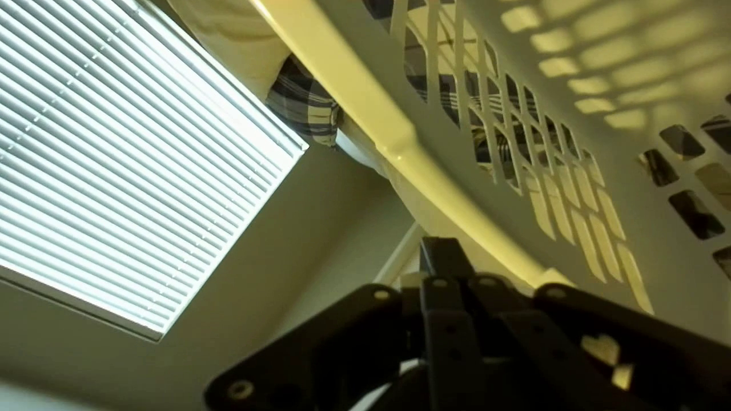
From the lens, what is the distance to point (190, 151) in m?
1.511

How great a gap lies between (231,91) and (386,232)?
2.814ft

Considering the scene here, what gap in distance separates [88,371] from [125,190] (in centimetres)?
69.1

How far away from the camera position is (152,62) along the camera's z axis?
136.5cm

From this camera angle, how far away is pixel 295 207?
1794 millimetres

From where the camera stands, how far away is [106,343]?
5.036ft

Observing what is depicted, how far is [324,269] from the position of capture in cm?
192.8

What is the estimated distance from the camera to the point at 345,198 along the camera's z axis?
1.911 m

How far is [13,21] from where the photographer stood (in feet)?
3.831

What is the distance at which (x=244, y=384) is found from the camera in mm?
87

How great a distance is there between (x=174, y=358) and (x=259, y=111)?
1.049 m

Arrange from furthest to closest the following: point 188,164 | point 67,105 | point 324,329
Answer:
point 188,164
point 67,105
point 324,329

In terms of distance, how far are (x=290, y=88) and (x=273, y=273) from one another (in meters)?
0.978

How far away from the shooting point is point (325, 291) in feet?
6.176

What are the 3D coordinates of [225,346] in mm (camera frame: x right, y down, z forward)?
(-609, 594, 1794)

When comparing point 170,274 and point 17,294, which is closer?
point 17,294

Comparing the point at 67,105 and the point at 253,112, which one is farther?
the point at 253,112

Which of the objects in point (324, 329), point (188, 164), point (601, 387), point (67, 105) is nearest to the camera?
point (601, 387)

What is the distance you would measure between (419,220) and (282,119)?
1.708 feet

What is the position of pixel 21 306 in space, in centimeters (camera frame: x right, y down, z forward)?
(-112.5, 32.3, 136.1)

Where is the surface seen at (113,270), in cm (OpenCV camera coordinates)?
(-90.3, 22.5, 148.6)

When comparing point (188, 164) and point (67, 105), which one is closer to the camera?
point (67, 105)

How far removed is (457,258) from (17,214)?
160.1 cm
